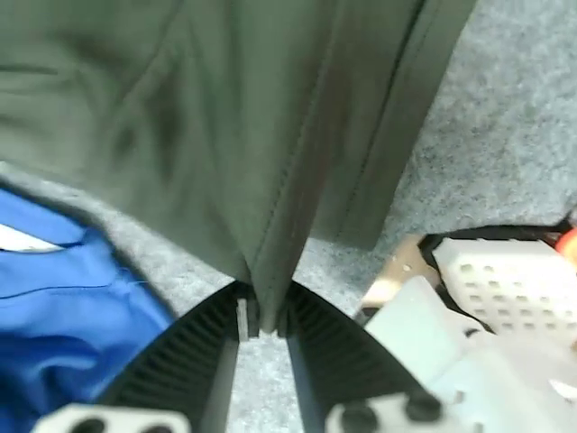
**Find out if the spot at pixel (209, 259) is farther than 30 cm from the camera
Reply YES or NO.**
NO

**Please determine how far apart the spot at pixel (89, 121) and the spot at pixel (56, 224) are. (in centimetres) Round it. Number only.**
5

**Depth to the spot at pixel (89, 121), please. (in centimetres) Round it. Number only.**
15

